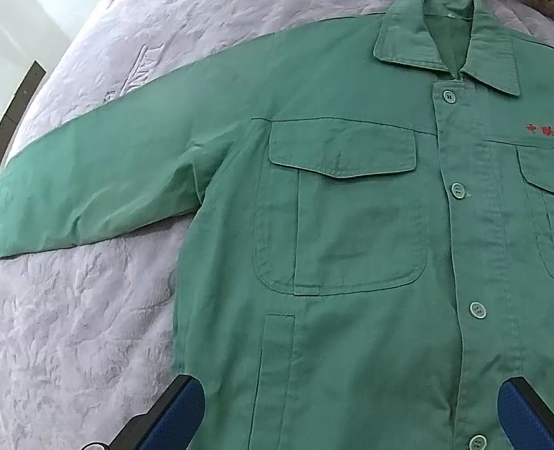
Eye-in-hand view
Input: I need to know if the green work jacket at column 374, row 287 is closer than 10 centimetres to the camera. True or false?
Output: False
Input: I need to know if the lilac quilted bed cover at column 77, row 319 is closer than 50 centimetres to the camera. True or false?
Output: True
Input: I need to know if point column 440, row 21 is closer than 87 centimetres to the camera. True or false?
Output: True
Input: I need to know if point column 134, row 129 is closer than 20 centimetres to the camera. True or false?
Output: False
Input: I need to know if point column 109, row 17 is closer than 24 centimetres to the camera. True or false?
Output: False
